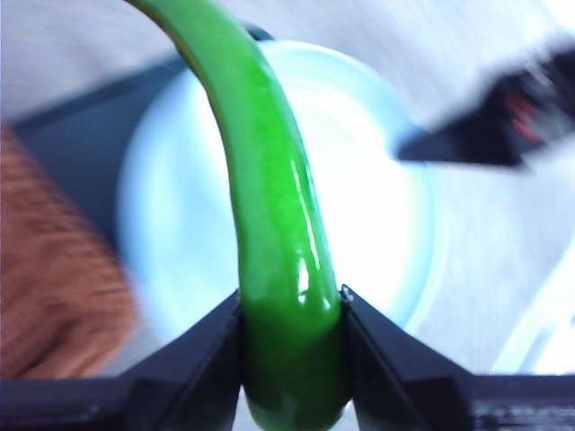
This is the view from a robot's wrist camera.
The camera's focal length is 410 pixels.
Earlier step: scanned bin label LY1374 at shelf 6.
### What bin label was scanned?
LY1374

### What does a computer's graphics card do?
It processes and renders the images shown on the screen.

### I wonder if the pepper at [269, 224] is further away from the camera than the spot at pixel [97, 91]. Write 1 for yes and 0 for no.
0

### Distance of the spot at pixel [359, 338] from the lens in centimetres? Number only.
10.3

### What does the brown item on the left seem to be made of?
It looks like wood or a woven material, but it's too blurry to be sure.

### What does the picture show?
A gripper's dark fingers hold a shiny, curved green object that looks like a pepper, above a blurry pale round plate and a brown item on a grey surface.

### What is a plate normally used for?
Serving or holding food

